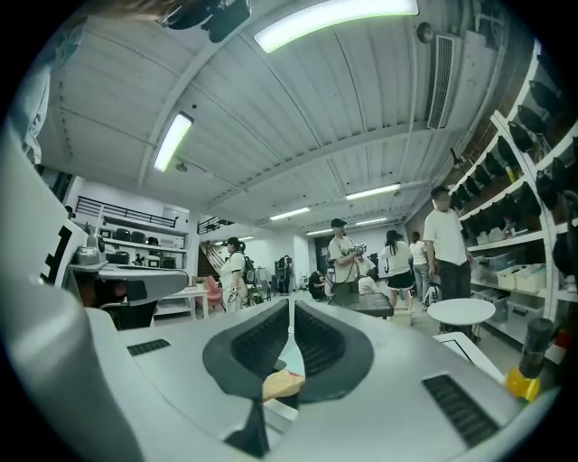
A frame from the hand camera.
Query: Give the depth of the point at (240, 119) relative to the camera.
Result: 1.58 meters.
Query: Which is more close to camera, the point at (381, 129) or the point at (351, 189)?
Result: The point at (381, 129).
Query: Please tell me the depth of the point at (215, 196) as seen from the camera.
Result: 3.61 meters.
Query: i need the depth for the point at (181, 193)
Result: 3.17 meters.
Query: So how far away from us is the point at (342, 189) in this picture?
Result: 3.67 meters.
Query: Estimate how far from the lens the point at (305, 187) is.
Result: 3.56 meters.
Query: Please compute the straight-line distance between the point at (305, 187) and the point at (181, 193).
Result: 3.53 meters.
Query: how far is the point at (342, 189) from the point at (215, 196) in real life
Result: 3.69 meters.
